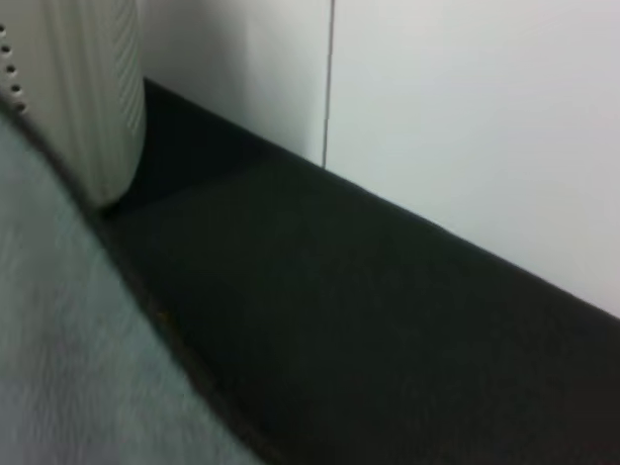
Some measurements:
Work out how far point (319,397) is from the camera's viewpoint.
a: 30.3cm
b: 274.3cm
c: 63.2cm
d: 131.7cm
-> a
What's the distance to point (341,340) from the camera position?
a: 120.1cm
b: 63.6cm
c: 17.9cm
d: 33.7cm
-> d
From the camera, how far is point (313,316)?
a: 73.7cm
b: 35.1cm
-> b
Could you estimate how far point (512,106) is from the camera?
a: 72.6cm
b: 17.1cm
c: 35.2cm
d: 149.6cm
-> c
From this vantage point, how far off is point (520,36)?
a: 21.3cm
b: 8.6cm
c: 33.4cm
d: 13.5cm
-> c
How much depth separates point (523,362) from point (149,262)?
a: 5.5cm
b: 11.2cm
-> a
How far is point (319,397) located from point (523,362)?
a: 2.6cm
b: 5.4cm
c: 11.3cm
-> c
